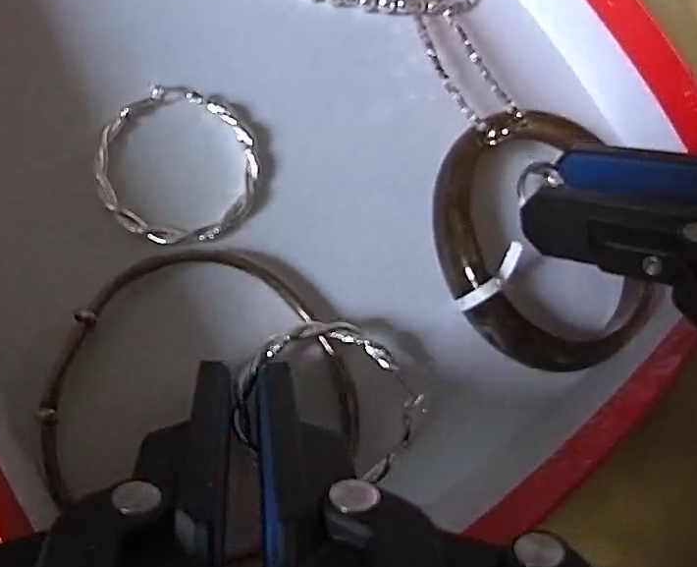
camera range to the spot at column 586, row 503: 5.5 in.
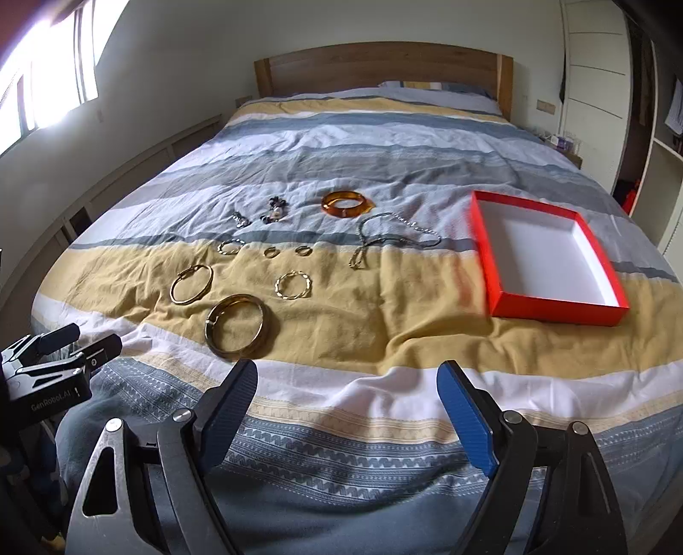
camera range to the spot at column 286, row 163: 23.1 in.
